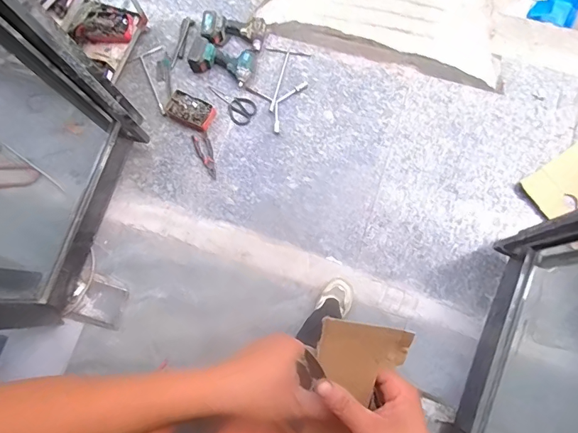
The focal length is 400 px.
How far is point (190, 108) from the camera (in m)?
1.540
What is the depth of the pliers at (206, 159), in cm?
155.6
